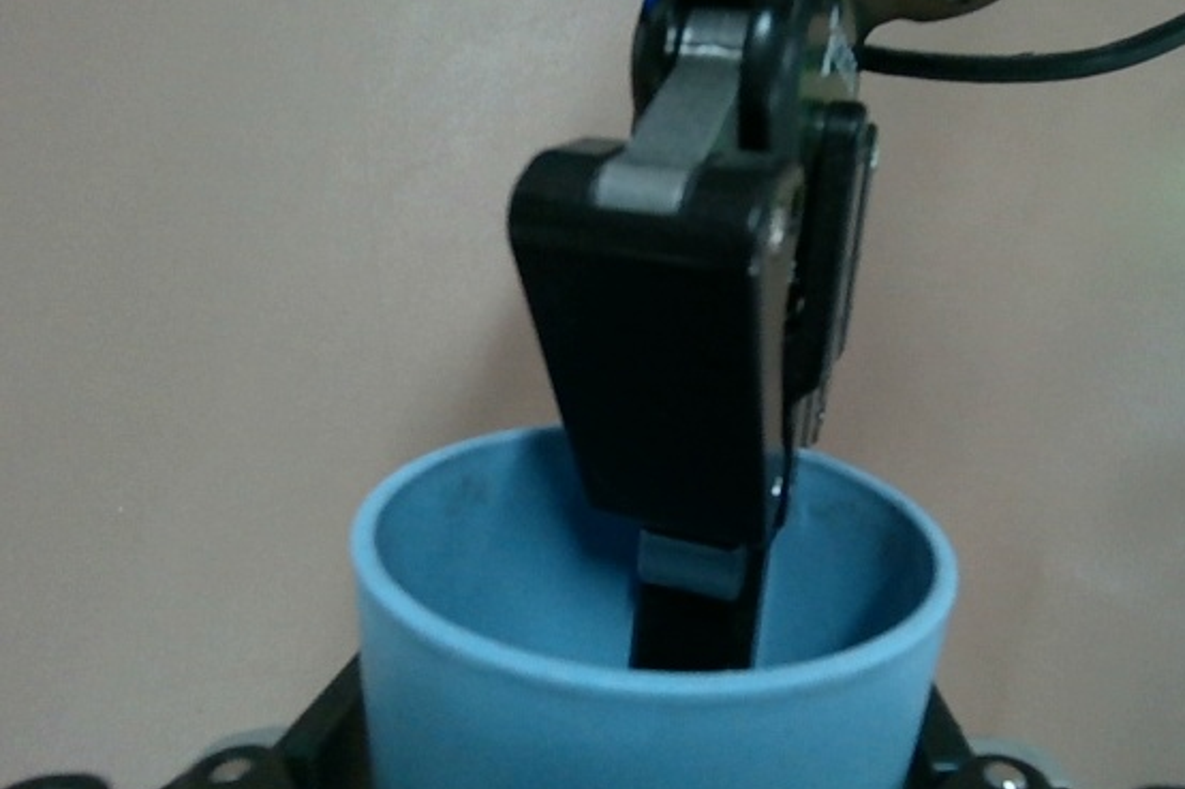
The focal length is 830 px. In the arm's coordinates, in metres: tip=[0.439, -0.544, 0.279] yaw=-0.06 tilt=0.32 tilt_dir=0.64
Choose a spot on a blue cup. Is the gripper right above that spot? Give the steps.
Blue cup: pixel (640, 755)
Going straight down, the gripper lands at: (639, 692)
Offset right in the picture ≈ -0.014 m
Offset up in the picture ≈ 0.015 m, ignoring height (the point only appears below the landing spot because of the viewpoint)
Picture right, in the arm's axes = (cos(yaw), sin(yaw)) = (cos(-0.06), sin(-0.06)) = (0.998, -0.060)
Picture up, in the arm's axes = (-sin(yaw), cos(yaw)) = (0.060, 0.998)
Move = offset right × picture right + offset up × picture up = -0.014 × (0.998, -0.060) + 0.015 × (0.060, 0.998) = (-0.013, 0.016) m
Target = tip + move = (0.439, -0.544) + (-0.013, 0.016) = (0.426, -0.528) m
Distance to move = √((-0.013)² + 0.016²) = 0.021 m
Lined up (within 0.02 m)? 0.021 ≥ 0.02, so no
